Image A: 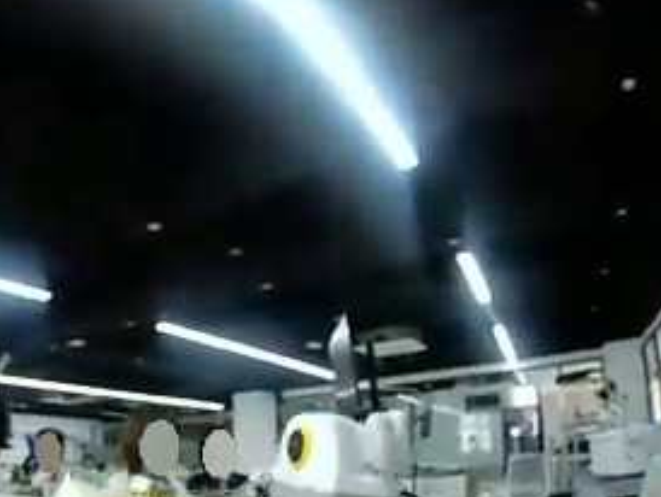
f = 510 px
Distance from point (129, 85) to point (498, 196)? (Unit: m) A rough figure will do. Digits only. 2.5
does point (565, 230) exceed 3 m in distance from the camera yes
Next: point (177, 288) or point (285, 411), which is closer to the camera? point (177, 288)
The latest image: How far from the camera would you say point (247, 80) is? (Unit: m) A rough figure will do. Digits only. 2.4
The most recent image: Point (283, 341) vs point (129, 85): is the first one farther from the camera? yes
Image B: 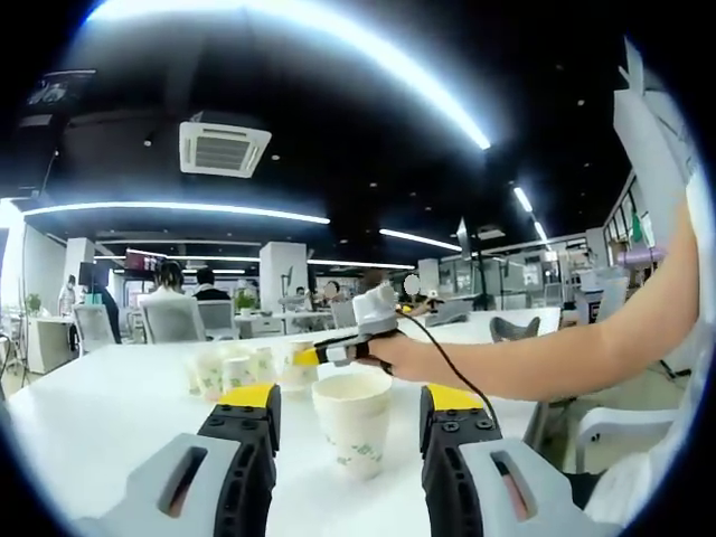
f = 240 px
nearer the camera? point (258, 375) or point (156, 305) point (258, 375)
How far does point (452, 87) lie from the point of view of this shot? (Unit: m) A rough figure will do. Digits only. 1.5
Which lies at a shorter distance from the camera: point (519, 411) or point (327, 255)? point (519, 411)
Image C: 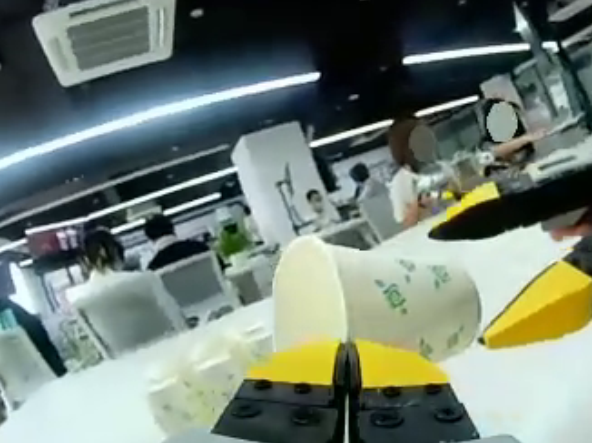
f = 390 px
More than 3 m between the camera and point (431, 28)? yes
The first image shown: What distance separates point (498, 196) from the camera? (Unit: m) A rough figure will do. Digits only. 3.6
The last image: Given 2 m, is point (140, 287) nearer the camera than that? yes
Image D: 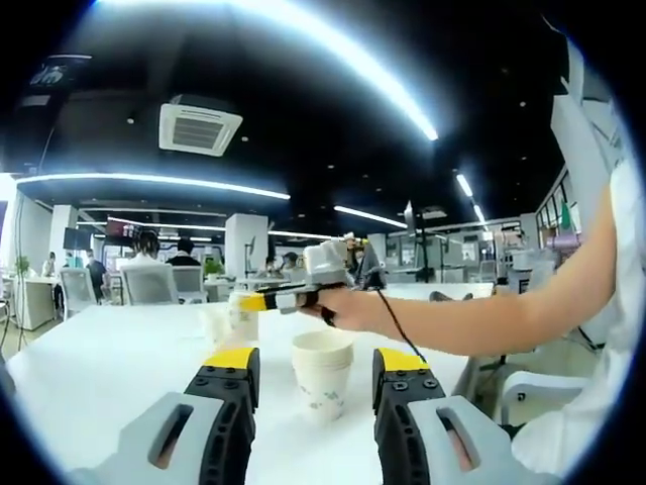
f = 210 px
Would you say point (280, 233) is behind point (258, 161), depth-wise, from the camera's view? yes
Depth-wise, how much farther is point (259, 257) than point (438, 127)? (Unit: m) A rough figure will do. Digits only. 3.1
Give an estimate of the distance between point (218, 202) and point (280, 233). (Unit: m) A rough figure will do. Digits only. 1.8
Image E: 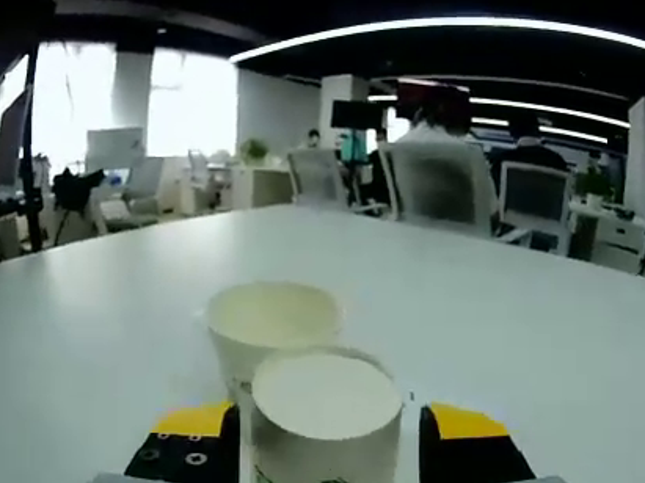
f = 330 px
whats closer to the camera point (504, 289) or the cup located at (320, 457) cup located at (320, 457)
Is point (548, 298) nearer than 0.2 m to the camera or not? no
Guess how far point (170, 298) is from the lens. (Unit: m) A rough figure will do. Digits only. 0.4
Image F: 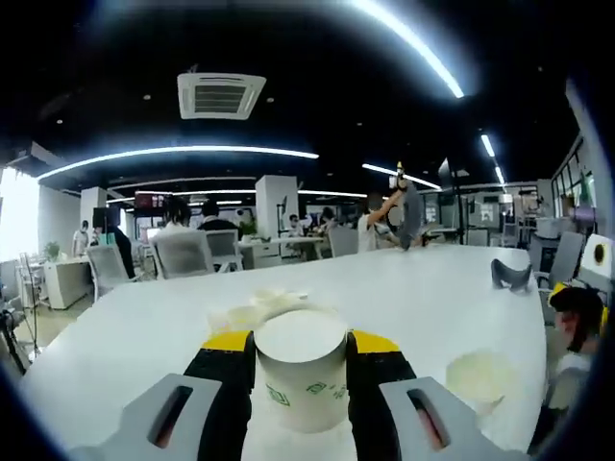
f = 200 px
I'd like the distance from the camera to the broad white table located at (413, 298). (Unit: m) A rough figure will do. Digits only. 0.5
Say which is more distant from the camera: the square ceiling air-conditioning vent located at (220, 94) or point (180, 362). square ceiling air-conditioning vent located at (220, 94)
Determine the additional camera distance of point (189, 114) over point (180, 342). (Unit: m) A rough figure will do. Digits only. 1.5
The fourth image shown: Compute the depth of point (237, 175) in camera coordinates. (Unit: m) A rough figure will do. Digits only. 3.4
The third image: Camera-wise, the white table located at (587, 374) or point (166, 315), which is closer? white table located at (587, 374)
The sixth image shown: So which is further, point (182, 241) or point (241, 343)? point (182, 241)
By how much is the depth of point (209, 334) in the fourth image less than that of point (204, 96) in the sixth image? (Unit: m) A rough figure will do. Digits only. 1.2
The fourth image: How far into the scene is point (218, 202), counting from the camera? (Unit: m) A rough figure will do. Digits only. 4.6
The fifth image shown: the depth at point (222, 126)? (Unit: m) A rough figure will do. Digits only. 5.2
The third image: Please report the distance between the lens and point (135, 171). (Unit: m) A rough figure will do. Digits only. 5.5
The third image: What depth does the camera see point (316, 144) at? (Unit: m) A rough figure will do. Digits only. 5.3
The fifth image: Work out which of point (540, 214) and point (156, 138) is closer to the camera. point (540, 214)
